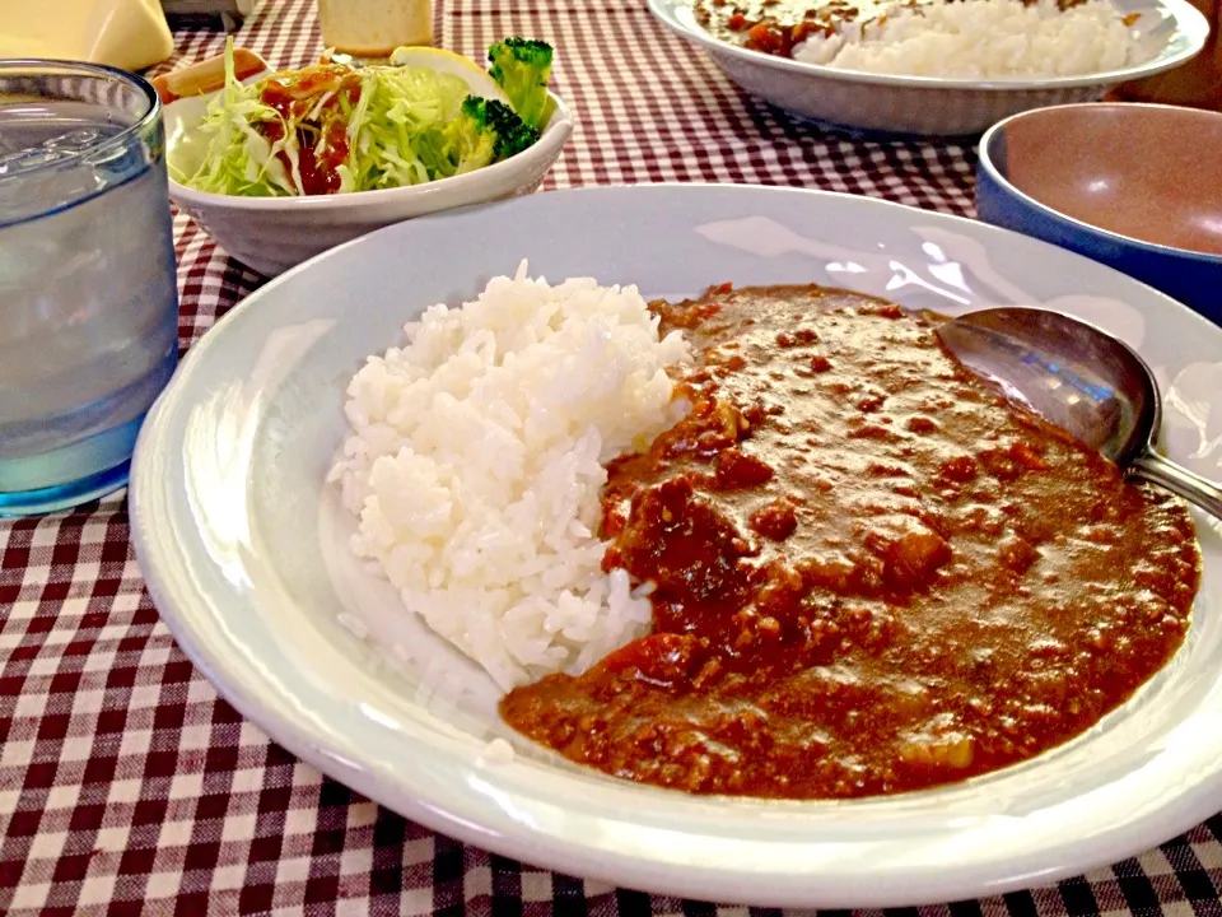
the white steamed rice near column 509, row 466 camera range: 37.7 centimeters.
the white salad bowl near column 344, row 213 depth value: 42.9 centimeters.
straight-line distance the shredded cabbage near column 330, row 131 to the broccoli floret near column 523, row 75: 6.9 centimeters.
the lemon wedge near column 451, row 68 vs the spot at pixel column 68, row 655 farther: The lemon wedge near column 451, row 68.
